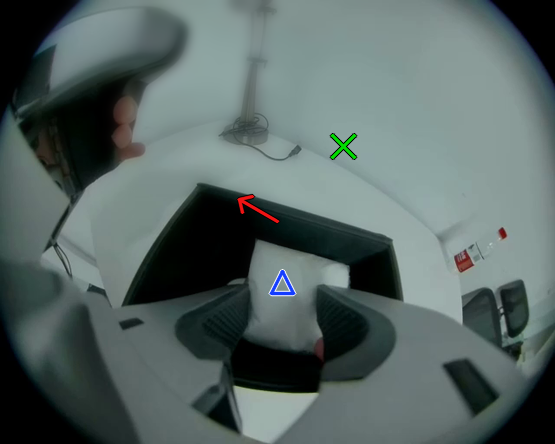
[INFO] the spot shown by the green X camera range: 359 millimetres.
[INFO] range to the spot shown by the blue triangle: 100 millimetres.
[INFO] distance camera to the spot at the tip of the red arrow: 110 millimetres.
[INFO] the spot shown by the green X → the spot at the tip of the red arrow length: 408 millimetres.
